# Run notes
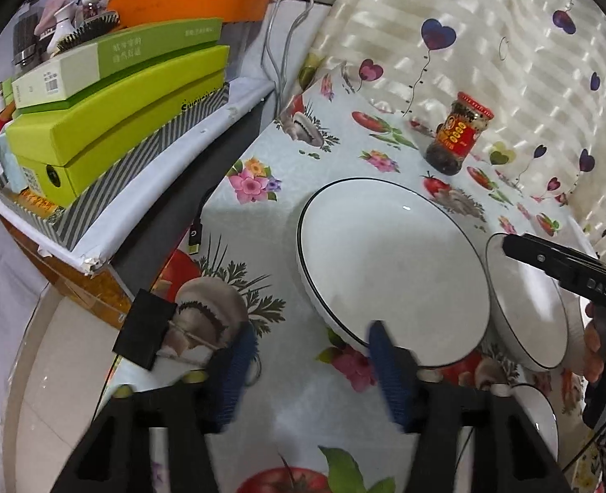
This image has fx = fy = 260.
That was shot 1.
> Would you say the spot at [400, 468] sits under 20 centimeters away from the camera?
yes
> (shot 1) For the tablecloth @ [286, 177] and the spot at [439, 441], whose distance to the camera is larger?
the tablecloth @ [286, 177]
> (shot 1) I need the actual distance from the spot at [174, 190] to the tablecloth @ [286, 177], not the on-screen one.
13.9 centimeters
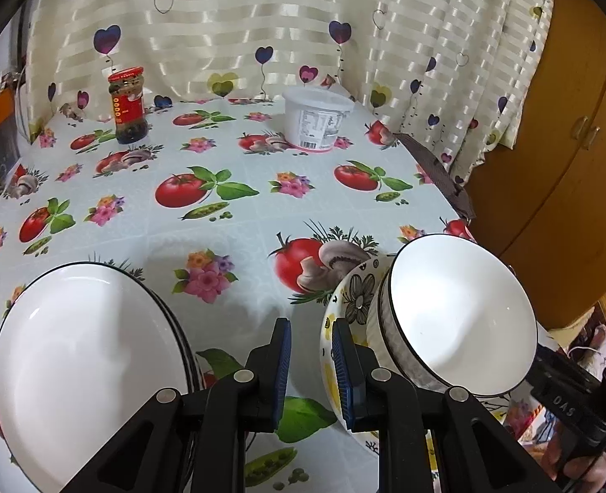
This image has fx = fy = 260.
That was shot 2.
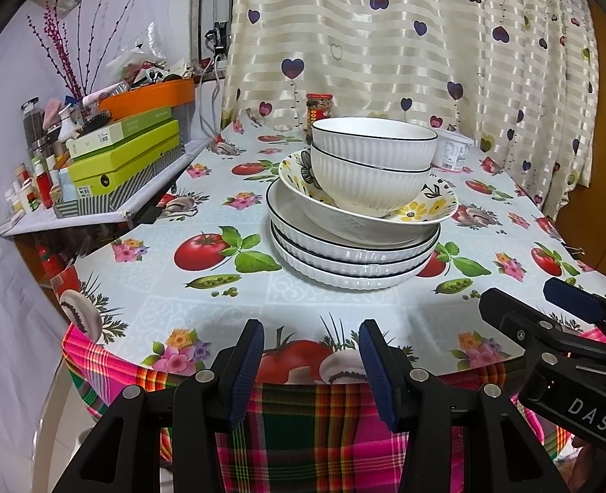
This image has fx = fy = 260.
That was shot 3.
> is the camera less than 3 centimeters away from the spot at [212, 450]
no
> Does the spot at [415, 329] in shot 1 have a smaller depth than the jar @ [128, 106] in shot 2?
yes
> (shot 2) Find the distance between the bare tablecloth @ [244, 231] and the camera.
26.0 centimeters
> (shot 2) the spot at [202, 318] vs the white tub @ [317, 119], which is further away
the white tub @ [317, 119]
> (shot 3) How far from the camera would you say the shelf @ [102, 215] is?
37.0 centimeters
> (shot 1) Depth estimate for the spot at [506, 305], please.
21.8 centimeters
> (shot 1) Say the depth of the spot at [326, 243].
19.5 centimeters
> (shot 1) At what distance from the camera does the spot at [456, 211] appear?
29.7 centimeters
